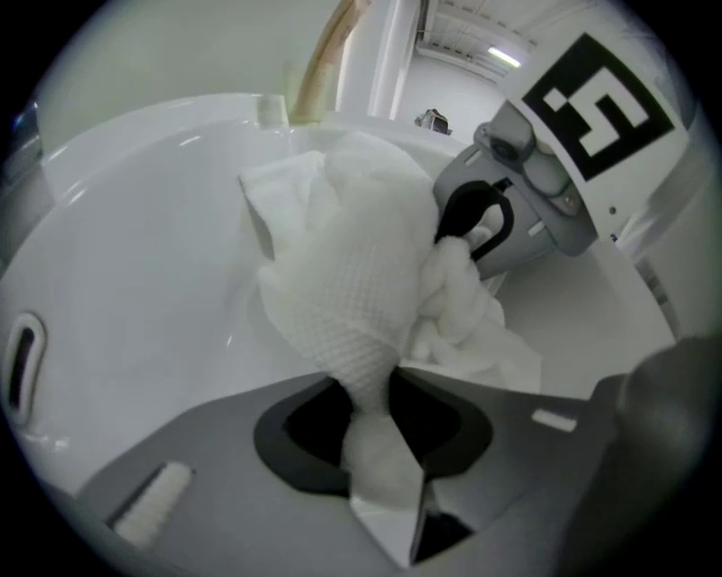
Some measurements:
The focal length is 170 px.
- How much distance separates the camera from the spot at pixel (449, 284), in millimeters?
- 110 mm from the camera.
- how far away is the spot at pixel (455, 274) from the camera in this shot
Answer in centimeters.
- Looks like 11.0 cm.
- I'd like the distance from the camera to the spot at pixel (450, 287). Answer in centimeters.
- It's roughly 10.9 cm from the lens.
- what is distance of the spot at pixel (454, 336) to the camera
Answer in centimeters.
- It's roughly 10.8 cm from the lens.
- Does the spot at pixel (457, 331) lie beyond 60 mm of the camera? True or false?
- true
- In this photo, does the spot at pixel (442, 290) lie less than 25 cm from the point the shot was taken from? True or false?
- true
